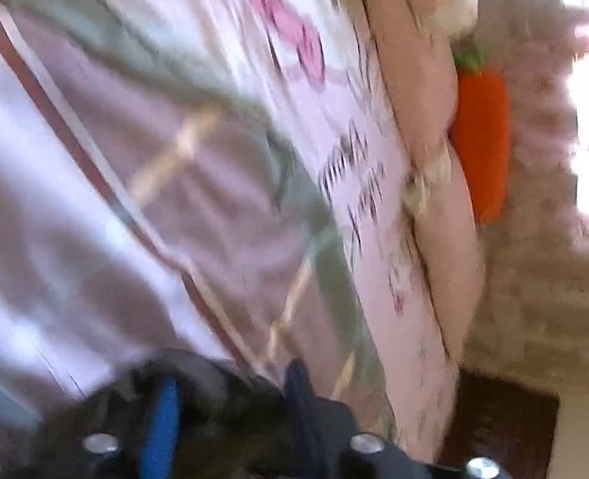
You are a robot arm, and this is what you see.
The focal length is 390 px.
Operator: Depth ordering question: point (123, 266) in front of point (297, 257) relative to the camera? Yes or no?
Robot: Yes
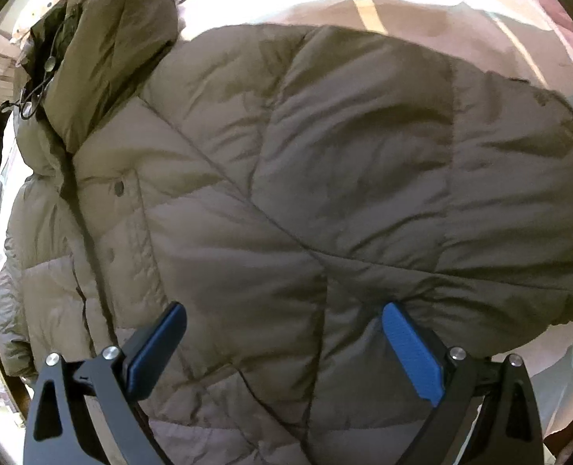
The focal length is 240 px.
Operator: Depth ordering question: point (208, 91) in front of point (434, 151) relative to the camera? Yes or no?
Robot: No
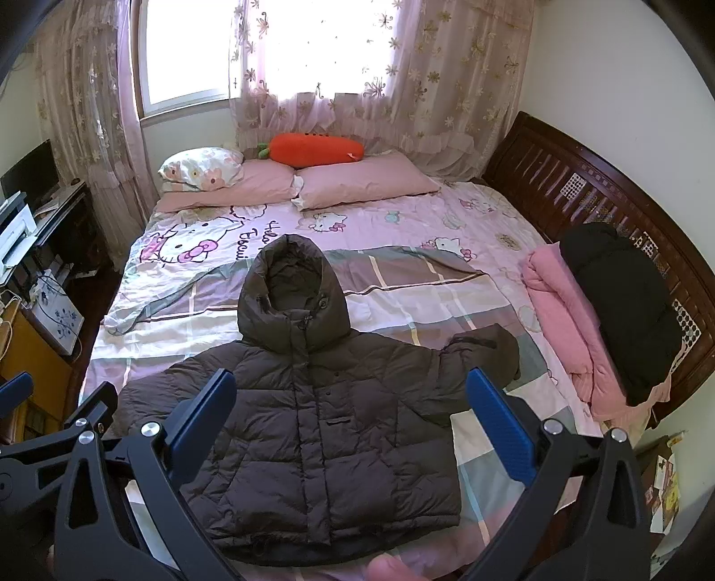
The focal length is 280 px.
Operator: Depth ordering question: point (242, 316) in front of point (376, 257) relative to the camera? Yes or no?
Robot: Yes
